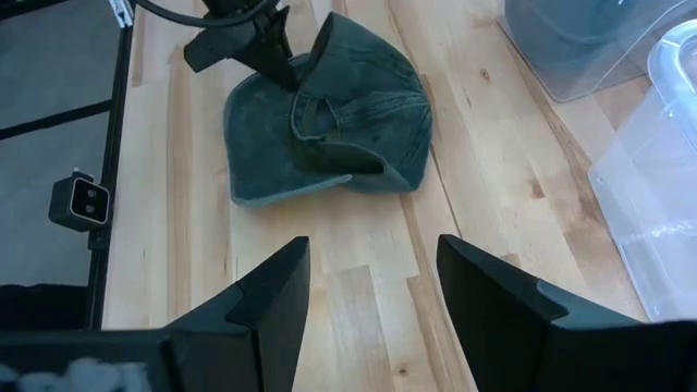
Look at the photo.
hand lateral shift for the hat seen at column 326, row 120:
left: 3 centimetres
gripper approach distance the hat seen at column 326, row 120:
30 centimetres
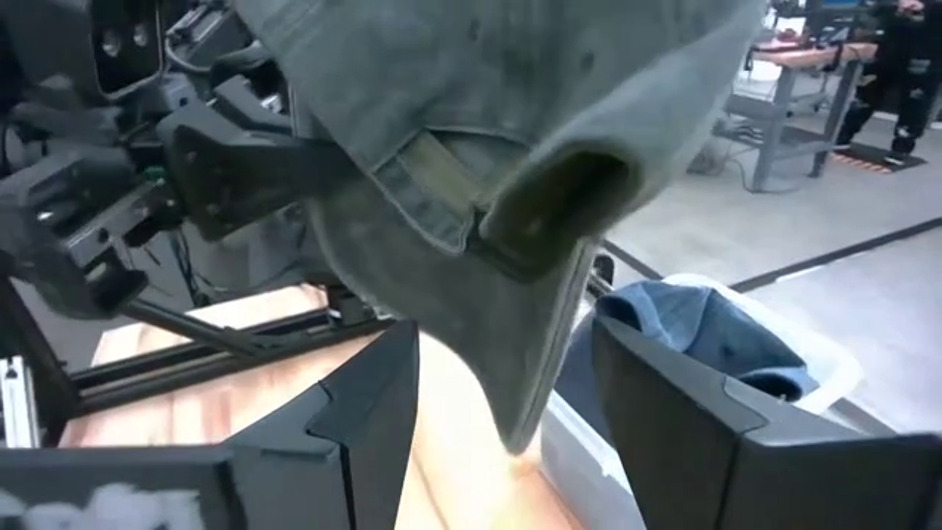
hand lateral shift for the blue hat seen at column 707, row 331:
right: 23 centimetres
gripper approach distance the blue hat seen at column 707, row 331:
33 centimetres
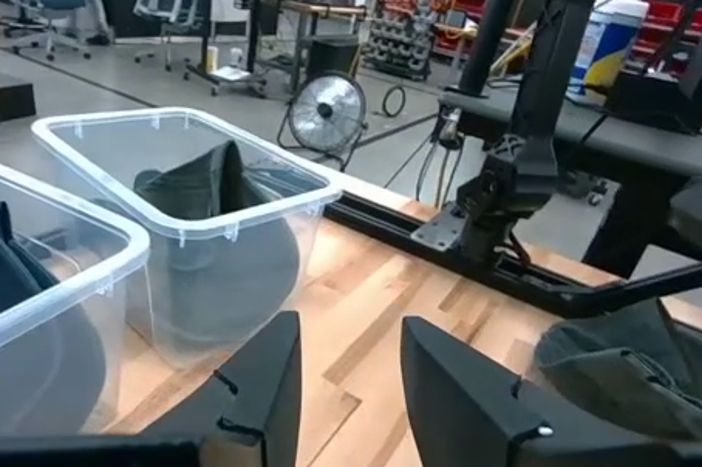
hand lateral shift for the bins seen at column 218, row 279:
left: 9 centimetres
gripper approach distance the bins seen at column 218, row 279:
28 centimetres
